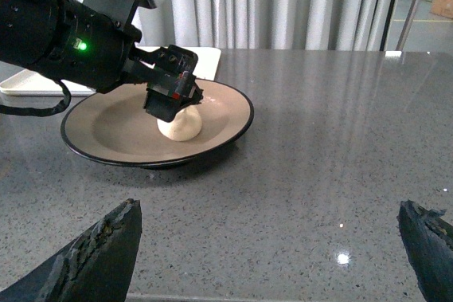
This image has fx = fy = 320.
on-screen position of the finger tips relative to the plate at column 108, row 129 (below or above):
Below
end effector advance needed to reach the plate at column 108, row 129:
25.7 cm
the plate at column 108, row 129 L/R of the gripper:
Left
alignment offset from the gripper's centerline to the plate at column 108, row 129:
Left: 16.3 cm / down: 11.2 cm
